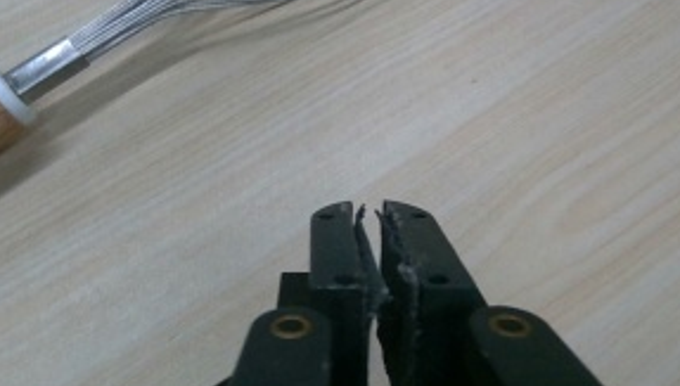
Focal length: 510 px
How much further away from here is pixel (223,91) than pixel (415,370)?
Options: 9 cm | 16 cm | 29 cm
9 cm
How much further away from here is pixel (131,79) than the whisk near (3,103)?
2 cm
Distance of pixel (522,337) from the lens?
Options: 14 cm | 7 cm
7 cm
